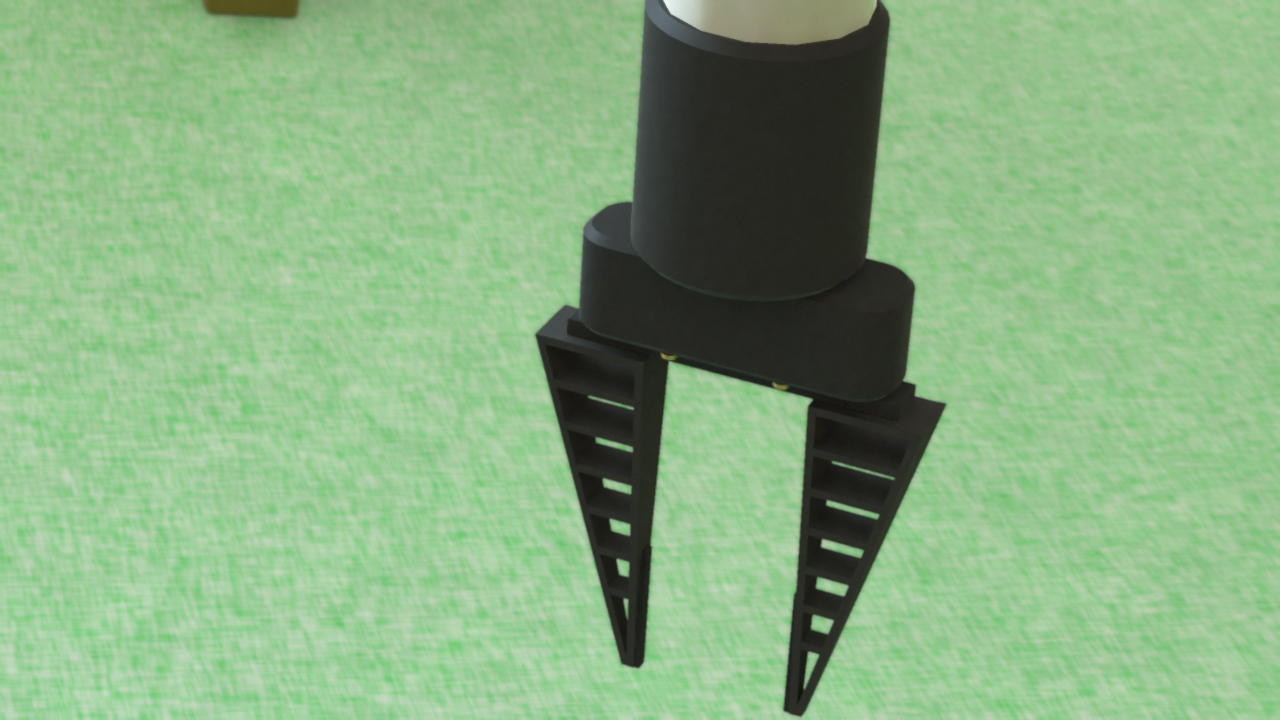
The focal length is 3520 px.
sensor-to-point at (1264, 481) distance (m) = 3.04
sensor-to-point at (623, 529) distance (m) = 2.78
sensor-to-point at (1265, 46) distance (m) = 4.06
sensor-to-point at (612, 506) distance (m) = 1.03
sensor-to-point at (623, 196) distance (m) = 3.38
sensor-to-point at (802, 647) distance (m) = 1.02
the point at (1271, 386) distance to camera (m) = 3.22
true distance the point at (612, 506) to the point at (623, 529) (m) = 1.76
